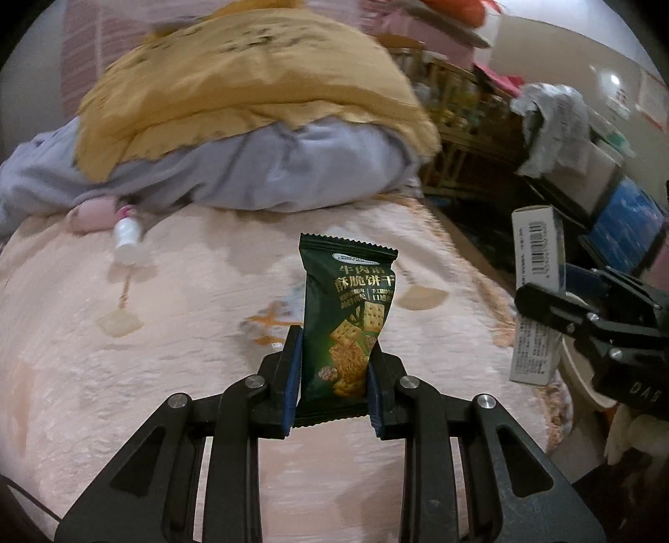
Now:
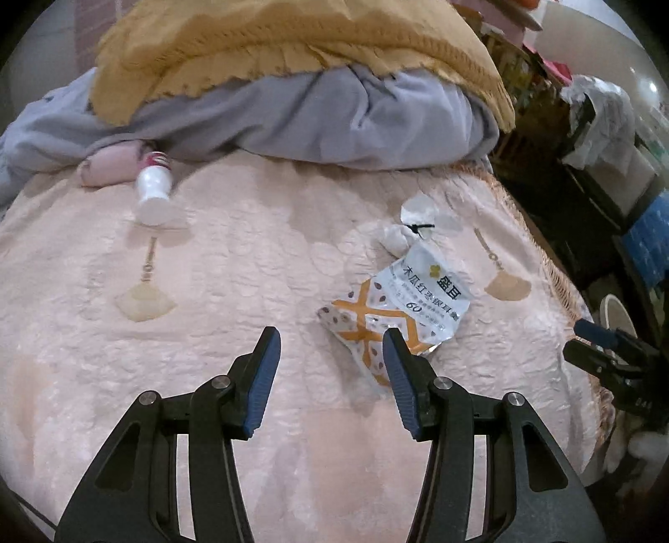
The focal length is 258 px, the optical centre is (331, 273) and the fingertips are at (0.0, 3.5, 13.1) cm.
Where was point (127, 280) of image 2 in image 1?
[108, 306]
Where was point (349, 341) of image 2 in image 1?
[260, 346]
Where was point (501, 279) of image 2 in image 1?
[413, 291]
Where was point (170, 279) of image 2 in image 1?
[140, 305]
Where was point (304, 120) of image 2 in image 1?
[238, 175]
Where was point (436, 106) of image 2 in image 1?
[341, 149]
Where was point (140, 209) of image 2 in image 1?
[117, 253]
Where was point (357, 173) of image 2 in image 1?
[285, 215]
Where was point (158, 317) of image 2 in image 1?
[130, 333]
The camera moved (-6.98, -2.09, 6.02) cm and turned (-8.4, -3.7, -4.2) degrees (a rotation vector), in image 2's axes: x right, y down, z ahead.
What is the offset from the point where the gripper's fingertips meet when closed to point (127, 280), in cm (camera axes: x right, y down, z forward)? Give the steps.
In image 1: (108, 306)
Lens distortion: too large to triangulate
Depth ≈ 20.4 cm
Right of the camera ≈ -20.9 cm
Down from the camera ≈ 0.7 cm
From the fingertips = (right, down, depth) − fingertips = (-20.9, 0.7, 20.4) − (0.0, 3.5, 13.1) = (-20.9, -2.8, 7.3) cm
Would closing now pinch that exact spot? no
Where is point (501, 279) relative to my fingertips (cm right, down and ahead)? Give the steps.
In image 1: (413, 291)
Lens distortion: too large to triangulate
Depth ≈ 24.5 cm
Right of the camera ≈ 19.2 cm
Down from the camera ≈ 0.7 cm
From the fingertips = (right, down, depth) − fingertips = (19.2, 0.7, 24.5) − (0.0, 3.5, 13.1) = (19.2, -2.8, 11.4) cm
Would closing now pinch that exact spot? no
